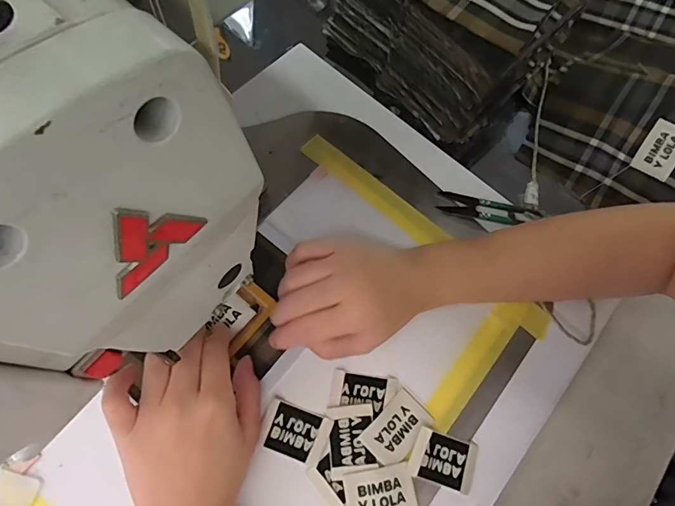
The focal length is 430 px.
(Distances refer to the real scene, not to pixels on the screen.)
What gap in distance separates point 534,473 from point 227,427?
237 mm

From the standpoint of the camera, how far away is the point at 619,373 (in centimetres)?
35.4

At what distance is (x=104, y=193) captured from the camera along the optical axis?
124 millimetres

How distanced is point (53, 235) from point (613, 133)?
1.432 feet

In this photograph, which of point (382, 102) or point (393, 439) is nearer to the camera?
point (393, 439)

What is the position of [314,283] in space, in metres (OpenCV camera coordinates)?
(-0.015, 0.020, 0.288)

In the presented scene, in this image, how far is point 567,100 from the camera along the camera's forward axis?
1.320 ft

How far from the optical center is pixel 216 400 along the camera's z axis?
0.276 metres

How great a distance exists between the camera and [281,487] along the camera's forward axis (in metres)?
0.304

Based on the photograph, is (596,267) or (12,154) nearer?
(12,154)

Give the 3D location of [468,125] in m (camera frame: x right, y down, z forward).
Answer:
(0.124, -0.120, 0.391)

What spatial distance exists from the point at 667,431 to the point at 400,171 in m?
0.320

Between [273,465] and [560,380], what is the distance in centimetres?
23.2

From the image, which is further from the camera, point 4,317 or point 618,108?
point 618,108

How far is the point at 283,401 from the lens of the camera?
32.0 centimetres

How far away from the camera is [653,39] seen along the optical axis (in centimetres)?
44.4

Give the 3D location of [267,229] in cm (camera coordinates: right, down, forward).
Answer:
(-5.8, -2.0, 36.7)

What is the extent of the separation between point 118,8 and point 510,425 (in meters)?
0.343

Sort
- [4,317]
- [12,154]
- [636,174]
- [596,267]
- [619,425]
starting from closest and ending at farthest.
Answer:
[12,154]
[4,317]
[596,267]
[619,425]
[636,174]

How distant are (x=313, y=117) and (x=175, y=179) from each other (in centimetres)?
28.7

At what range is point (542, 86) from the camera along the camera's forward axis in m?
0.418

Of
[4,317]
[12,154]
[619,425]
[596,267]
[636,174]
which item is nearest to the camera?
[12,154]

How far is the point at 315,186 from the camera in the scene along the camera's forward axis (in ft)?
1.271
